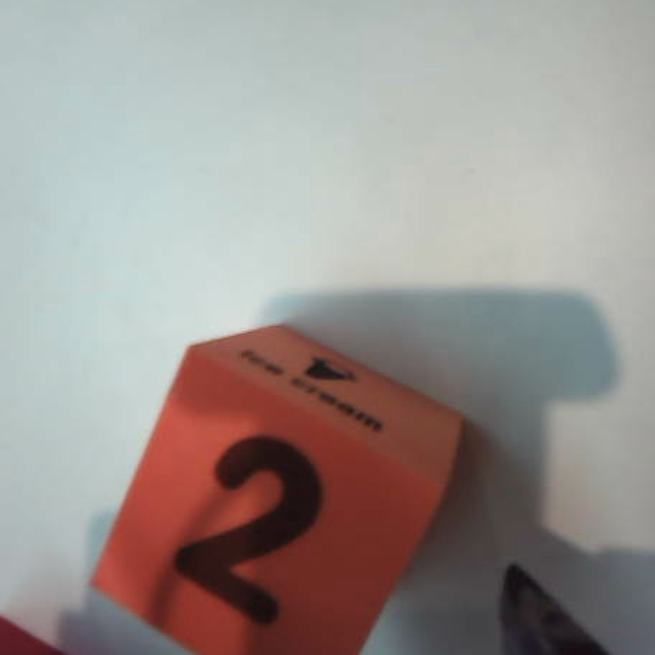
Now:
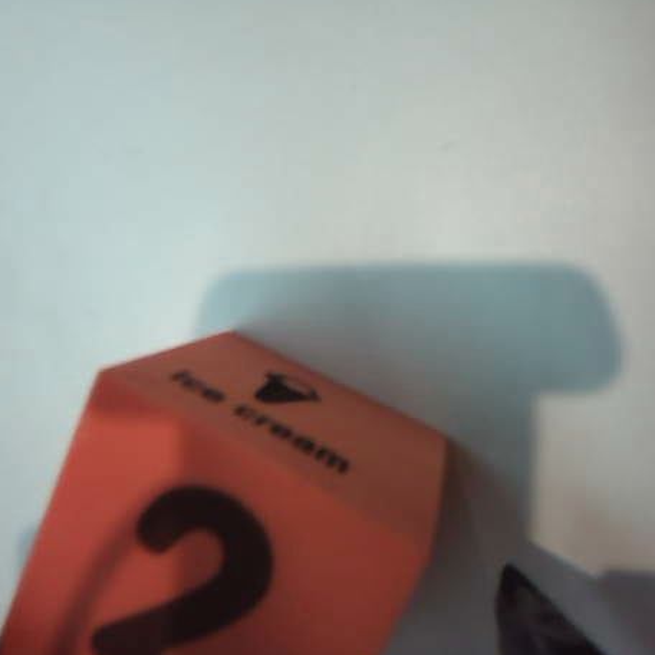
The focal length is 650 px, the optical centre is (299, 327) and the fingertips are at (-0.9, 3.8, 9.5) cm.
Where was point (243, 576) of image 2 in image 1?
[298, 506]
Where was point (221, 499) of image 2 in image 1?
[281, 445]
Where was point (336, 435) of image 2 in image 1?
[371, 405]
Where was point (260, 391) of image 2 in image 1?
[309, 370]
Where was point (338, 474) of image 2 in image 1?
[373, 432]
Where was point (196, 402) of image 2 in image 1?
[261, 373]
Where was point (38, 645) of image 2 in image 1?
[133, 565]
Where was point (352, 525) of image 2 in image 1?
[385, 467]
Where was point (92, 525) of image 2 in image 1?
[183, 464]
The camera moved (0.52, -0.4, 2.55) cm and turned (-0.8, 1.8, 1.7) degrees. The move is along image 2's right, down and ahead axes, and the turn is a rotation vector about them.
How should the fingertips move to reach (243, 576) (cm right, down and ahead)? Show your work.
Match in image 1: (298, 506)
Lens distortion: small
Corrected for the turn = (298, 506) rotated by (0.8, -1.8, -1.7) degrees = (283, 497)
Parallax in y = 497 - 576 = -79 px
Pixels from centre = 497 - 327 = 170 px
Depth = (focal length · move down - pixels from centre · move ahead) / parallax = (650 · (-0.4) - 170 · 2.55) / (-79) = (-260 - 433.5) / (-79) = -693.5 / (-79) = 8.8 cm
Right of the camera = (x - centre x) · depth / focal length = (243 - 299) · 8.8 / 650 = -0.8 cm
Down from the camera = (y - centre y) · depth / focal length = (576 - 327) · 8.8 / 650 = 3.4 cm
From the fingertips = (right, down, depth) - fingertips = (-0.8, 3.4, 8.8) - (-0.9, 3.8, 9.5) = (0.1, -0.4, -0.7) cm
Would the fingertips close on that exact spot? yes
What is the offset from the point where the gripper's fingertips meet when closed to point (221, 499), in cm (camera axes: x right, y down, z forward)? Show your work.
Match in image 1: (281, 445)
Lens distortion: small
Corrected for the turn = (281, 445) rotated by (0.8, -1.8, -1.7) degrees = (264, 437)
Parallax in y = 437 - 499 = -62 px
Pixels from centre = 437 - 327 = 110 px
Depth = (focal length · move down - pixels from centre · move ahead) / parallax = (650 · (-0.4) - 110 · 2.55) / (-62) = (-260 - 280.5) / (-62) = -540.5 / (-62) = 8.7 cm
Right of the camera = (x - centre x) · depth / focal length = (221 - 299) · 8.7 / 650 = -1.0 cm
Down from the camera = (y - centre y) · depth / focal length = (499 - 327) · 8.7 / 650 = 2.3 cm
From the fingertips = (right, down, depth) - fingertips = (-1.0, 2.3, 8.7) - (-0.9, 3.8, 9.5) = (-0.1, -1.5, -0.8) cm
Would the fingertips close on that exact spot? maybe
